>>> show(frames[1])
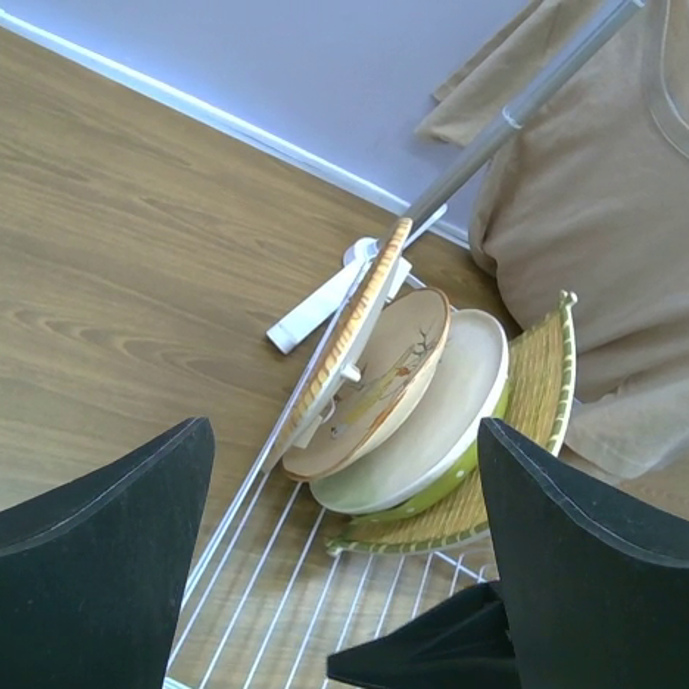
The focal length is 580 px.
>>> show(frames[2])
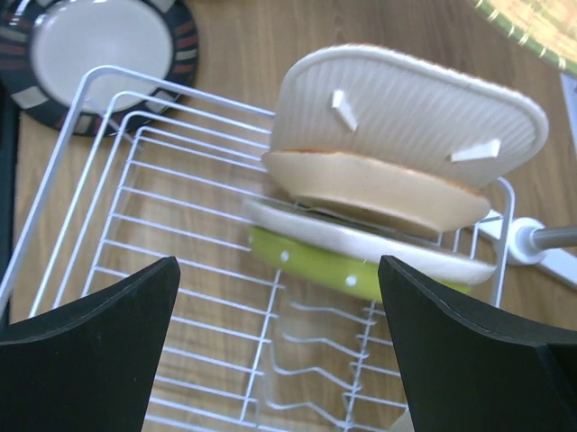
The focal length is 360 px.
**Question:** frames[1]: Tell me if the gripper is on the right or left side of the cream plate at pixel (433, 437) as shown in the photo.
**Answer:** Left

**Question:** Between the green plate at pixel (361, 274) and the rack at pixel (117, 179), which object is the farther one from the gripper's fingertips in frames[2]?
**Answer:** The rack

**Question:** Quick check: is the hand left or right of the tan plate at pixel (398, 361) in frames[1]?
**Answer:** Left

